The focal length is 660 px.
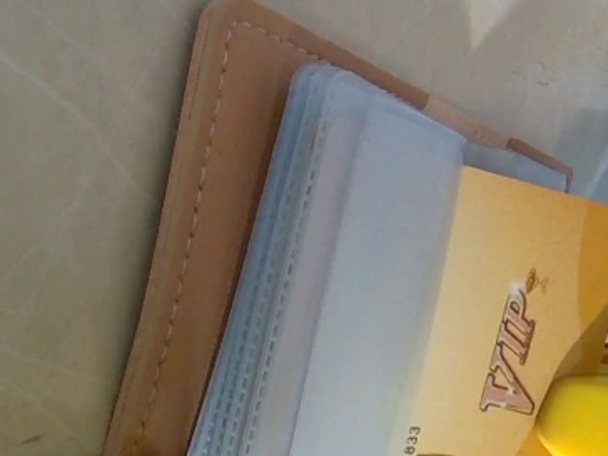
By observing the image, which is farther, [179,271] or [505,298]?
[505,298]

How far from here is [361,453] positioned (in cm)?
11.9

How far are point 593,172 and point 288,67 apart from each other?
198 mm

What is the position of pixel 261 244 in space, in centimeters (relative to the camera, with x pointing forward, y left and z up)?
(9.2, 0.6, -0.2)

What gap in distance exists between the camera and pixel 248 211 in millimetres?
92

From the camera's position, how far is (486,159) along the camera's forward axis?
14.7 cm

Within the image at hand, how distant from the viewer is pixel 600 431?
5.82 inches

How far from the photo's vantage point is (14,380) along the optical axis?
0.073 meters

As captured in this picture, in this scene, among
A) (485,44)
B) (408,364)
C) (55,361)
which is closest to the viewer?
(55,361)

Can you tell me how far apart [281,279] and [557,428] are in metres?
0.095

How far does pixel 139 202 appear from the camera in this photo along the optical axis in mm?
81

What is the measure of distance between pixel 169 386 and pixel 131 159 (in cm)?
3.2

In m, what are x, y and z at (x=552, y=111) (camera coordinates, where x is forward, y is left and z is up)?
(0.198, -0.074, 0.035)

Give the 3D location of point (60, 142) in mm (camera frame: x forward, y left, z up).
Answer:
(71, 26, 9)

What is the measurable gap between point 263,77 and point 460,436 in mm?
92

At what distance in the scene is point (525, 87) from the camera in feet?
0.580

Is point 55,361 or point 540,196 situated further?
point 540,196

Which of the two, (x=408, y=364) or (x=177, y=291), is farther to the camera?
(x=408, y=364)

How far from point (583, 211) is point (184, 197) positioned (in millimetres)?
100

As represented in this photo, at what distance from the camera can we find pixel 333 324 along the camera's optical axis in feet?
0.332

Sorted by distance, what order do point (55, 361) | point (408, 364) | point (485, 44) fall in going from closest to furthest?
1. point (55, 361)
2. point (408, 364)
3. point (485, 44)

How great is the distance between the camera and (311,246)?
3.67 inches

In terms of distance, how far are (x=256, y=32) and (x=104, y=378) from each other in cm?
5.0
